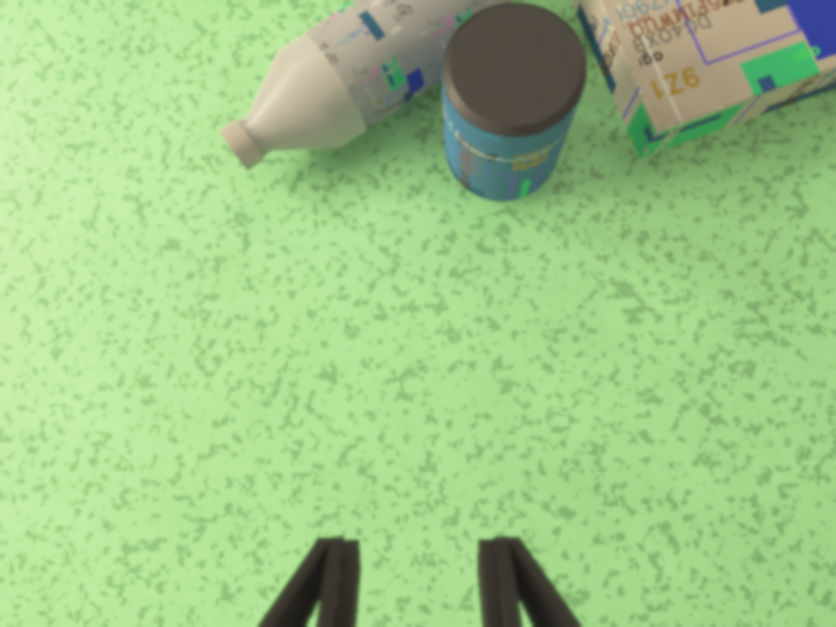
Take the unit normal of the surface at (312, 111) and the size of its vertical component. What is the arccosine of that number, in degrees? Approximately 48°.
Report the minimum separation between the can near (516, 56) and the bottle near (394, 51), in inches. Approximately 0.6 inches.
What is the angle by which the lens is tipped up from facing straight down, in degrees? Approximately 10°.
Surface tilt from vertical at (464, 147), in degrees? Approximately 0°.
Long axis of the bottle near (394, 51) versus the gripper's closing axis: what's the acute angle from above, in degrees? Approximately 34°.
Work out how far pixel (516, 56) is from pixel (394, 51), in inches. Approximately 3.5 inches.
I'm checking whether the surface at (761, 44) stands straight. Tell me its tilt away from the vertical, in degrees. Approximately 90°.
